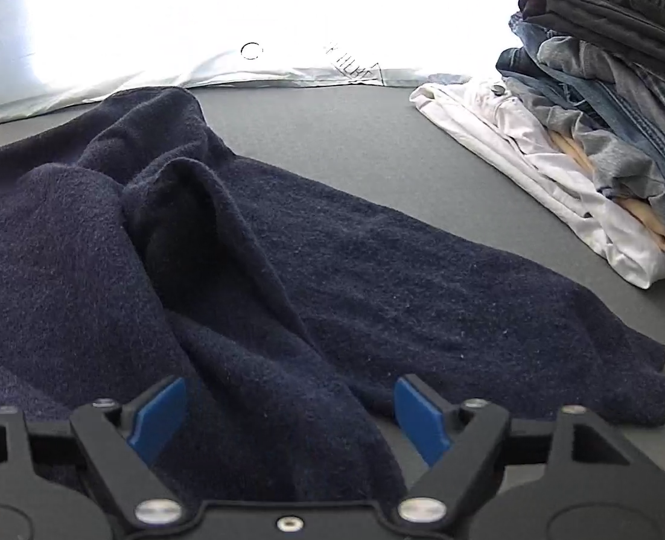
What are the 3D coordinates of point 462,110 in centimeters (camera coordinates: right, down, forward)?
(15.0, -18.0, 47.3)

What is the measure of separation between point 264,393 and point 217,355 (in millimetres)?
31

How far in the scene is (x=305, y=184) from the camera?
0.354m

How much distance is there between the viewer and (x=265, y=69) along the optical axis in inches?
20.69

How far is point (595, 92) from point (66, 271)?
0.449m

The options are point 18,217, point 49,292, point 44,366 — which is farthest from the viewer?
point 18,217

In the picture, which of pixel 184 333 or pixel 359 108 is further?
pixel 359 108

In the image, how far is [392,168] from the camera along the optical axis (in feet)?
1.345

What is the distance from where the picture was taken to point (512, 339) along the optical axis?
264 mm

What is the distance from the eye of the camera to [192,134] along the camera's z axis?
33.9cm

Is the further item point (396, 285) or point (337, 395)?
point (396, 285)

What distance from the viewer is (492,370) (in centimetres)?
24.1

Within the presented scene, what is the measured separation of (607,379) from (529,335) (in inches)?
2.37

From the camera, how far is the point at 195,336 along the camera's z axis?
218 millimetres

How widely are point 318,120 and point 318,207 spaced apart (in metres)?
0.175

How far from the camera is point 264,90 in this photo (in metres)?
0.521

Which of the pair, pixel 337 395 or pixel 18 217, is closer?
pixel 337 395

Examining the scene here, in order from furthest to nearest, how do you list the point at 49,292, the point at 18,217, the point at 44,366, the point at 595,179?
the point at 595,179 > the point at 18,217 > the point at 49,292 > the point at 44,366

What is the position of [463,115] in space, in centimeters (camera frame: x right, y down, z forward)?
(14.9, -17.2, 46.9)

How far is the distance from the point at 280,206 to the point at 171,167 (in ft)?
0.356

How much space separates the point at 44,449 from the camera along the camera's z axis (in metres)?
0.075

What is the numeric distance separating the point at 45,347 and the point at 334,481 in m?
0.163

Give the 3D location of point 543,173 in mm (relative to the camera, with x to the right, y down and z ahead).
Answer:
(206, -93, 395)
